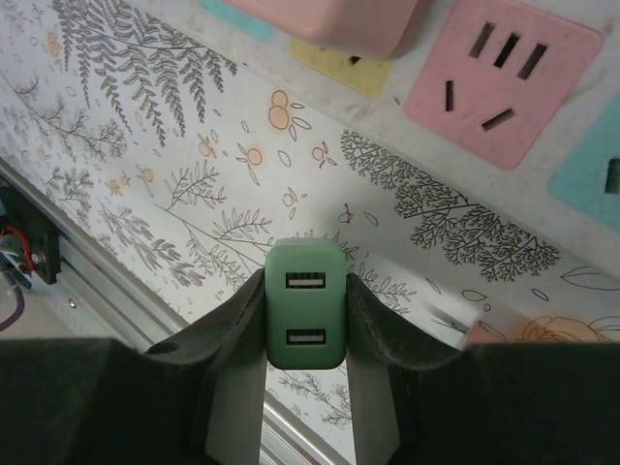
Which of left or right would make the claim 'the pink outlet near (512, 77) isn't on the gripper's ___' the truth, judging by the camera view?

left

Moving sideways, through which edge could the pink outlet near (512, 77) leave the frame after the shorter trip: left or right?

right

